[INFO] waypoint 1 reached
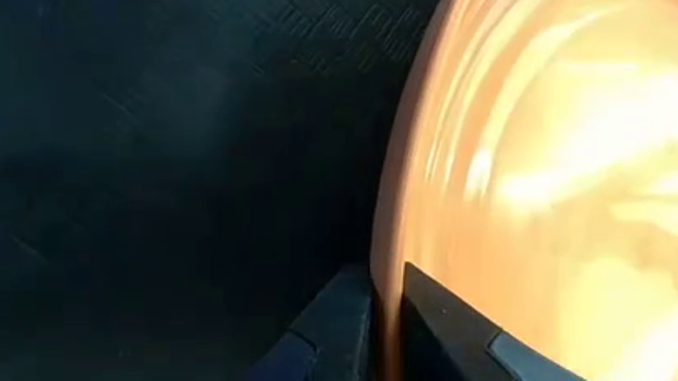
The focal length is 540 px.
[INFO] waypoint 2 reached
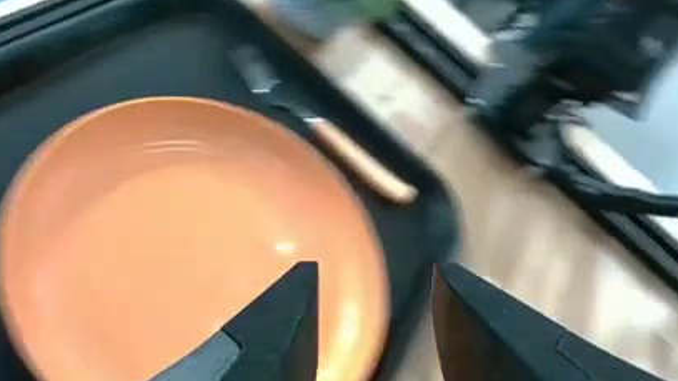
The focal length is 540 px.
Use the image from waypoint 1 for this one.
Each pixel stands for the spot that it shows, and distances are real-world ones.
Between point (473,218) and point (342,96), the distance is 4.4 centimetres.
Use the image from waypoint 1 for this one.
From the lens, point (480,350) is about 6.9 centimetres away.
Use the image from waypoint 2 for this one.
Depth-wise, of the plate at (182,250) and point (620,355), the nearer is the plate at (182,250).
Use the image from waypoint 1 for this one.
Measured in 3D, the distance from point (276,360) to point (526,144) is 10.5 centimetres.
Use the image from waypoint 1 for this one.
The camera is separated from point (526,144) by 14.7 centimetres.
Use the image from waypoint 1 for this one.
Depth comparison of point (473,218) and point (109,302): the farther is point (473,218).
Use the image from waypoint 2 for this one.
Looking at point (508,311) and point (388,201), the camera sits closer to point (508,311).
